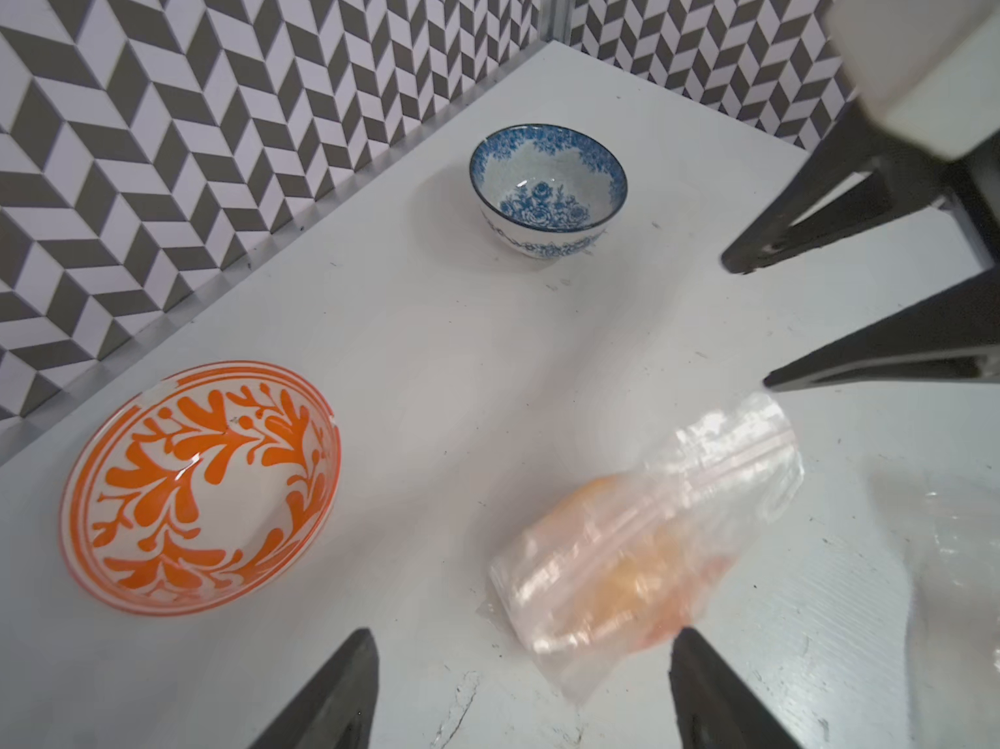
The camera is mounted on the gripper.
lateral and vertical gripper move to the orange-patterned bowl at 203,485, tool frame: 16.9 centimetres left, 7.6 centimetres down
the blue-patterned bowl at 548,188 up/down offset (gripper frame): 5.7 centimetres up
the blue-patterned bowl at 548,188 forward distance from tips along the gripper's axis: 35.1 centimetres
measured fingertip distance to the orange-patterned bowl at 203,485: 23.1 centimetres
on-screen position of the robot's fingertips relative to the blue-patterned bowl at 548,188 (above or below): Below
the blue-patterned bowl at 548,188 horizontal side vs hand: Right
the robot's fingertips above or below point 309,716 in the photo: Above
